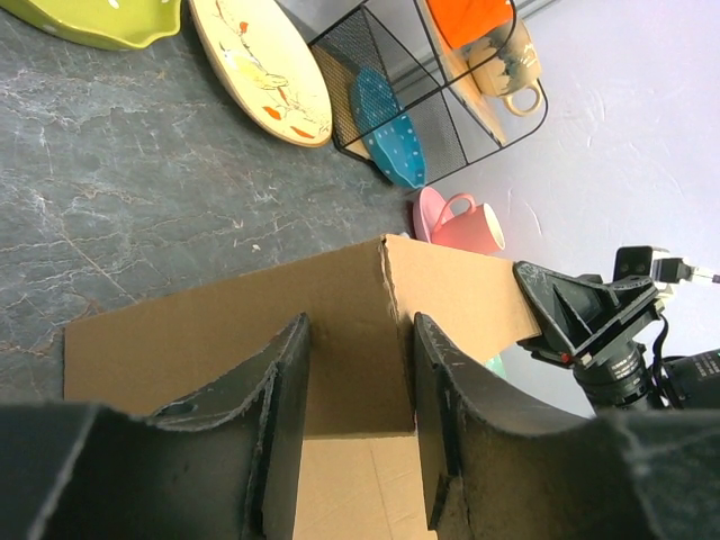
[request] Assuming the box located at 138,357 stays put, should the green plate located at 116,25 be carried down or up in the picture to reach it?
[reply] down
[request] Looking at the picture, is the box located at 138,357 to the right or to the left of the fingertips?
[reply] left
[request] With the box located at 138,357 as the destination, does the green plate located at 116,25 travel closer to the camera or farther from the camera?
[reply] closer
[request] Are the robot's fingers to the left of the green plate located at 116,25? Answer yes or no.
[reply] no
